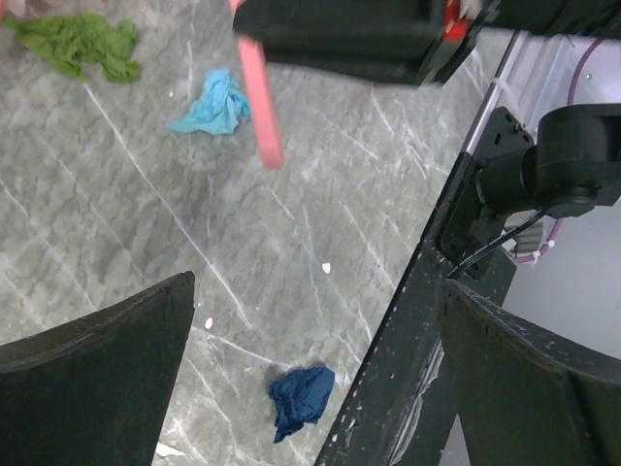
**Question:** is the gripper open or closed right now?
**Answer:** Open

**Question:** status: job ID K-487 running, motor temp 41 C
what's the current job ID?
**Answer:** K-487

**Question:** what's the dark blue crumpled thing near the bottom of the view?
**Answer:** It looks like a crumpled piece of cloth.

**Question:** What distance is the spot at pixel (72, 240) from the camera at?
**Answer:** 28 cm.

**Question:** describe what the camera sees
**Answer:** A gripper's two dark jaws are over a grey marbled surface with a few crumpled cloth scraps on it, with black robot hardware and a cable on the right.

